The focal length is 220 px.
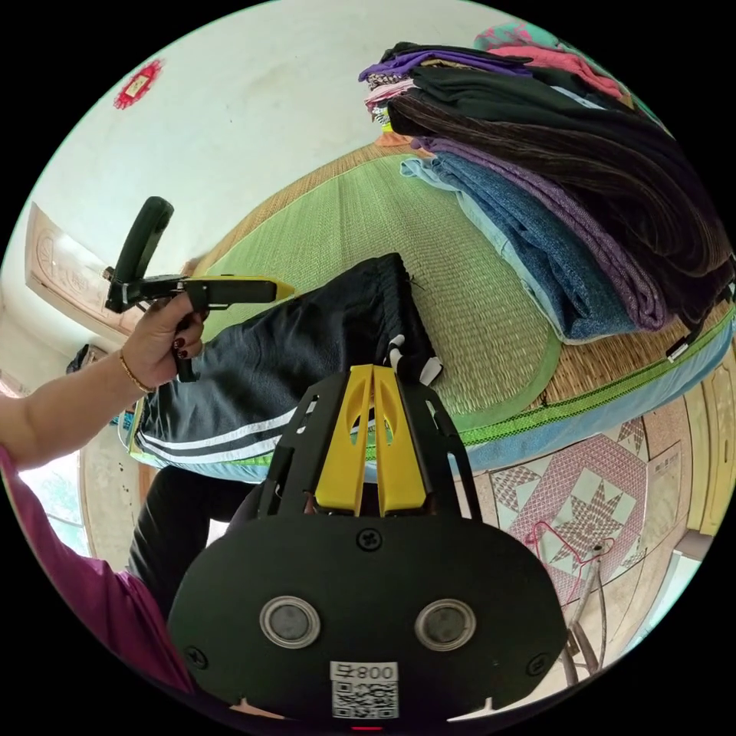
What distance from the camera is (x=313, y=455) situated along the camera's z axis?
0.070 m

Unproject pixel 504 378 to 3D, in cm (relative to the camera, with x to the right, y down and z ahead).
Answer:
(11.1, 0.3, 16.2)

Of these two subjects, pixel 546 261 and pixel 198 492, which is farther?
pixel 198 492

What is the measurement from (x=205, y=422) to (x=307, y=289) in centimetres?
27.2

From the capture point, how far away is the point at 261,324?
11.41 inches

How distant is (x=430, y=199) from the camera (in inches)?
10.94

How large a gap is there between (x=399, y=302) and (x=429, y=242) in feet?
0.397

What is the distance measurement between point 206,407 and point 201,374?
0.084m

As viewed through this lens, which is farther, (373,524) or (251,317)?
(251,317)

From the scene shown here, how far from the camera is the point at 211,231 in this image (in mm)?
729

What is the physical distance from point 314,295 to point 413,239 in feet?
0.496

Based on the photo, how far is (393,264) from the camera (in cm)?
21.7

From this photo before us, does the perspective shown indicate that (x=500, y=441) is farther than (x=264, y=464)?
No

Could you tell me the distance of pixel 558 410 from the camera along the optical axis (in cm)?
13.4

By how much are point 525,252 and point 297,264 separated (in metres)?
0.354

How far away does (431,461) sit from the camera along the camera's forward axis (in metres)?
0.070

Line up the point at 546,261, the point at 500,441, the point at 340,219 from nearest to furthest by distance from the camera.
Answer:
the point at 546,261, the point at 500,441, the point at 340,219

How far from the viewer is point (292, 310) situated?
27.6 cm

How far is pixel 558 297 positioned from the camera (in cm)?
11.3

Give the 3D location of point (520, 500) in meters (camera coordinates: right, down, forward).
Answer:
(0.457, 0.385, 0.501)

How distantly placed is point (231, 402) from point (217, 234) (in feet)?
3.376

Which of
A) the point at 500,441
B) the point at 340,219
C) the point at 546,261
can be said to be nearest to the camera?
the point at 546,261

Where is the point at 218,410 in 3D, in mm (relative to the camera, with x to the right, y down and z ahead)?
(-235, 55, 280)
